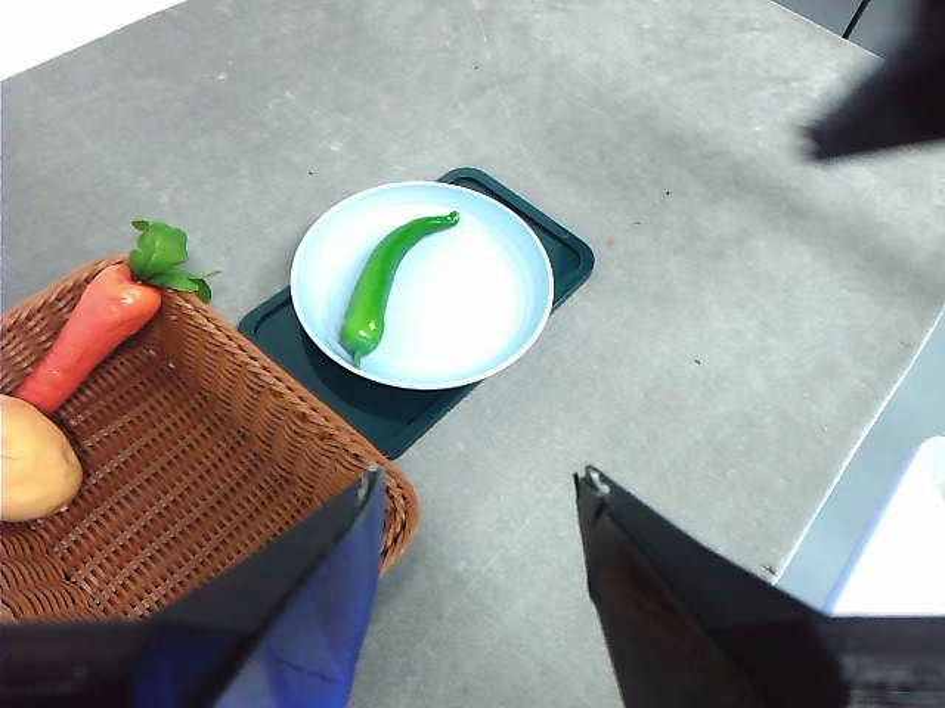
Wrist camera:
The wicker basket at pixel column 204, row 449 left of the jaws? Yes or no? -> Yes
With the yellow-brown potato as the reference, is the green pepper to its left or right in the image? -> Right
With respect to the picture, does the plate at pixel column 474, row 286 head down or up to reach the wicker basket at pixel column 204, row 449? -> Down
